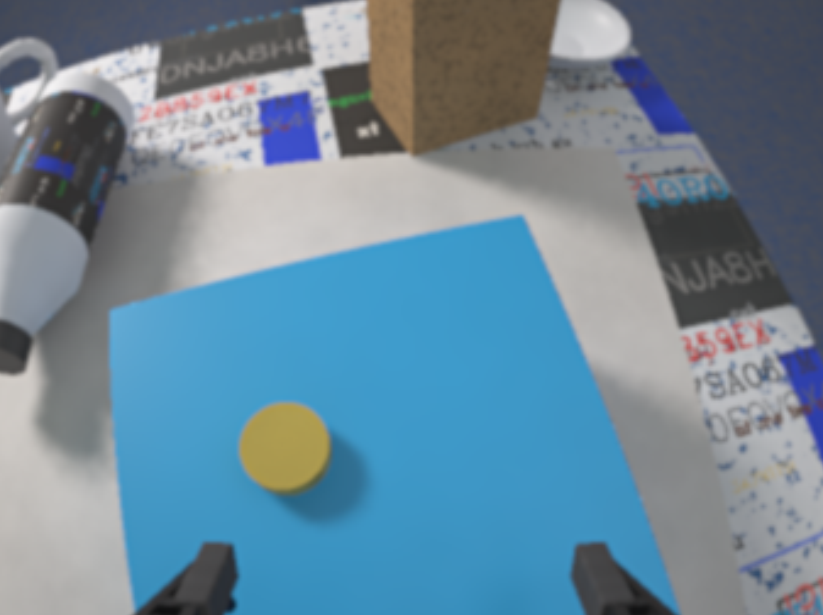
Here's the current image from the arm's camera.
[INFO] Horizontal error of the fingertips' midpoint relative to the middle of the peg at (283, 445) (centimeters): 4.6 centimeters
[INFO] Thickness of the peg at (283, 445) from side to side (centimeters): 2.4 centimeters
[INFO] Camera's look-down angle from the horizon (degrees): 59°
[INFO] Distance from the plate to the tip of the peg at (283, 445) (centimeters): 0.7 centimeters
